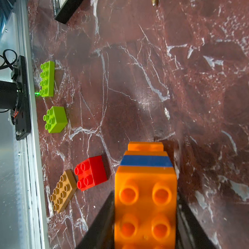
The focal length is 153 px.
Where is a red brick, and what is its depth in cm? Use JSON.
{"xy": [90, 172], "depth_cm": 18.6}
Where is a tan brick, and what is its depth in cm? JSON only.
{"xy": [62, 190], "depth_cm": 24.0}
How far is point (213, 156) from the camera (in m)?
0.122
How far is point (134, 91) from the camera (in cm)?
17.5
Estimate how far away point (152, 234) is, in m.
0.074
